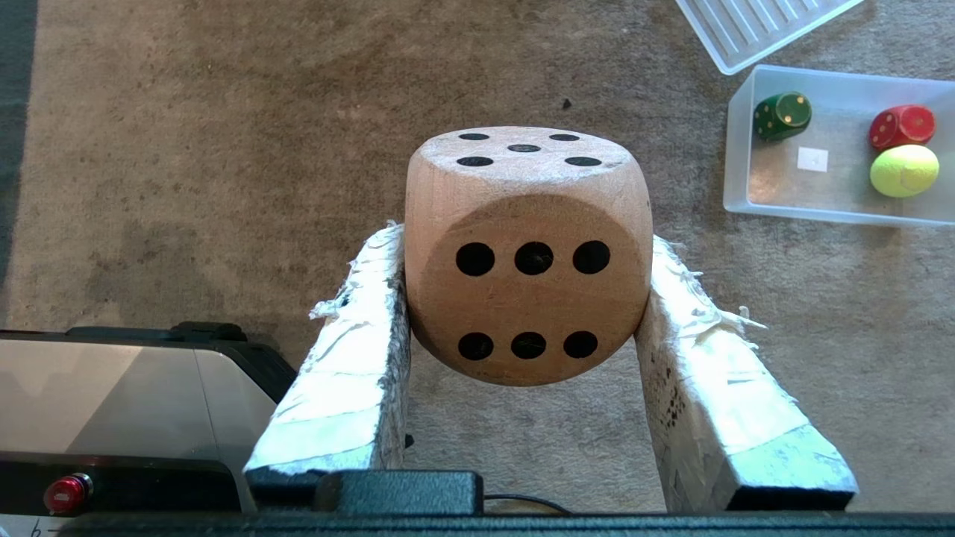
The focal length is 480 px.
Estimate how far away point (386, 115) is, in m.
0.67
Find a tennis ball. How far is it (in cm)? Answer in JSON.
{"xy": [903, 172], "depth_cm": 61.5}
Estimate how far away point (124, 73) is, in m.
0.68
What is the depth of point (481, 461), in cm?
64.1
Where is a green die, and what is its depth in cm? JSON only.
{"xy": [784, 110], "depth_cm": 61.3}
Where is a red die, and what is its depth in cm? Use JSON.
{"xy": [903, 125], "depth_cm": 62.2}
